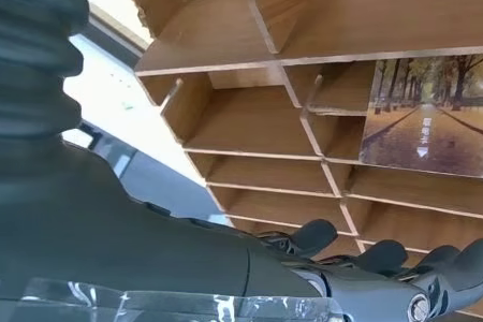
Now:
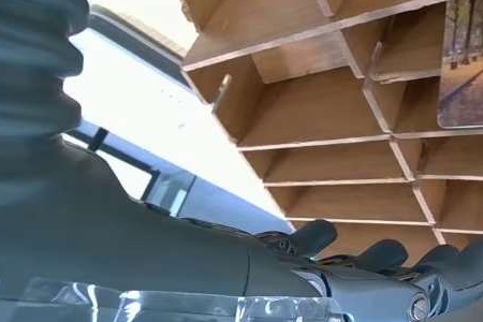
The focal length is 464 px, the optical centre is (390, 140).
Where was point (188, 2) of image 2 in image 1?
[145, 9]
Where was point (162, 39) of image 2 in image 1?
[116, 24]
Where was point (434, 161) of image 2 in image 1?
[359, 183]
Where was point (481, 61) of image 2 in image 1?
[399, 111]
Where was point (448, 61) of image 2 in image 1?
[373, 106]
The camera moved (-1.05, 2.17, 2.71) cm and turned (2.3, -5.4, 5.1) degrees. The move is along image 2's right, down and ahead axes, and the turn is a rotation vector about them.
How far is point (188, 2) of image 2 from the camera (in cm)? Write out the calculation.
In image 1: (145, 9)
Lens distortion: small
Without the rotation = (145, 9) rotated by (-2.3, 5.4, -5.1) degrees = (191, 53)
Disparity in y = 53 - 2 = 51 px
Pixels from centre = 53 - 140 = -87 px
Depth = (focal length * move down - pixels from centre * move ahead) / disparity = (464 * 2.17 - (-87) * 2.71) / 51 = (1006.88 - (-235.77)) / 51 = 1242.65 / 51 = 24.4 cm
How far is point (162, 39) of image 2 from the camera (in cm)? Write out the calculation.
In image 1: (116, 24)
Lens distortion: small
Without the rotation = (116, 24) rotated by (-2.3, 5.4, -5.1) degrees = (166, 70)
Disparity in y = 70 - 39 = 31 px
Pixels from centre = 70 - 140 = -70 px
Depth = (focal length * move down - pixels from centre * move ahead) / disparity = (464 * 2.17 - (-70) * 2.71) / 31 = (1006.88 - (-189.7)) / 31 = 1196.58 / 31 = 38.6 cm
